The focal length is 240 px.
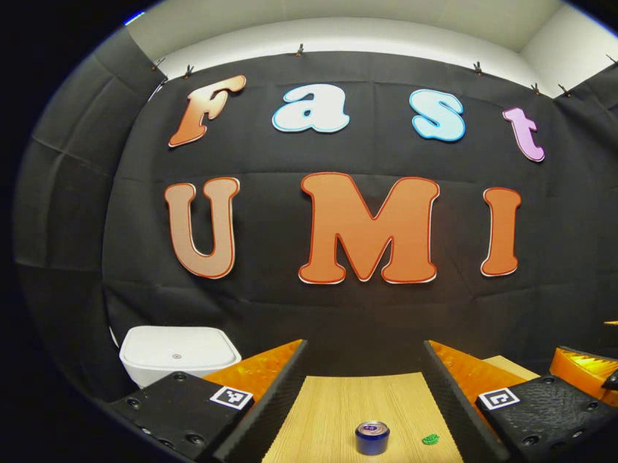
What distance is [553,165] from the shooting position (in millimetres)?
331

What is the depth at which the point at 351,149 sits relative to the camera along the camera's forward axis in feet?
1.315

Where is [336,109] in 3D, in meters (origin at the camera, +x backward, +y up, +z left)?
(-0.404, 0.273, -0.042)

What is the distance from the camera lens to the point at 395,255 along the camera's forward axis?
15.15 inches

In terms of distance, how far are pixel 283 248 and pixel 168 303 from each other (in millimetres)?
325

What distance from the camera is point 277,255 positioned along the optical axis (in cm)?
41.8

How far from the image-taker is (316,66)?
0.417 meters

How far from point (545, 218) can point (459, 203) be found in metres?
0.267

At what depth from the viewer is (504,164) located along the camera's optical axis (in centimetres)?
35.7

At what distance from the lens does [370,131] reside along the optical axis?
1.300ft

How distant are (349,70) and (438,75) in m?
0.213

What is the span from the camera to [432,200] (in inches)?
14.61

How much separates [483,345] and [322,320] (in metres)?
0.383

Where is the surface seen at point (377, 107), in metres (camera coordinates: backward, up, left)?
(-0.395, 0.282, -0.122)

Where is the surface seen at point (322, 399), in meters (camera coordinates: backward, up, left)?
(-0.340, -0.359, -0.002)

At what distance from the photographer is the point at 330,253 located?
0.399 m

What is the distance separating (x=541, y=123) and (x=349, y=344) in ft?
2.655

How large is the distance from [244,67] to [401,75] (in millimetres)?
384
